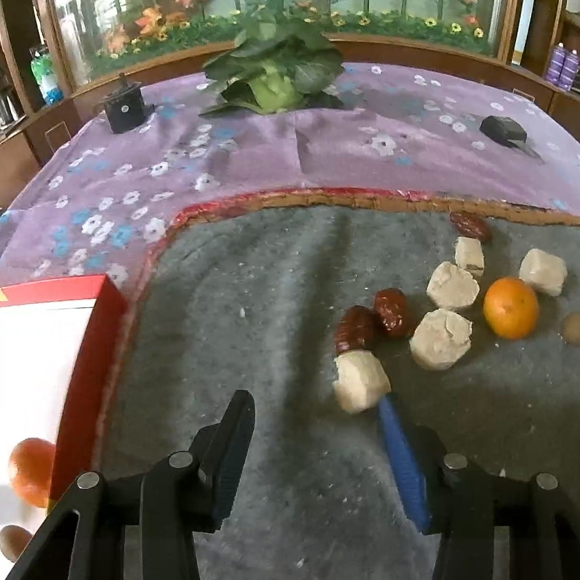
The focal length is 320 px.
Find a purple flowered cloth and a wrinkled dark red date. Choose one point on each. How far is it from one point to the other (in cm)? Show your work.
Purple flowered cloth: at (107, 198), depth ≈ 24.7 cm
Wrinkled dark red date: at (392, 311), depth ≈ 15.4 cm
Offset in the image plane ≈ 26.3 cm
Depth offset = 24.7 - 15.4 = 9.3 cm
Total distance = √(offset in the image plane² + depth offset²) = √(26.3² + 9.3²) = 27.9 cm
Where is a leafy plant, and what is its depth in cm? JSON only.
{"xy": [281, 65], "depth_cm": 26.3}
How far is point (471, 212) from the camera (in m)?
0.210
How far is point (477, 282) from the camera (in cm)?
16.2
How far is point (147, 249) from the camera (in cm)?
20.1
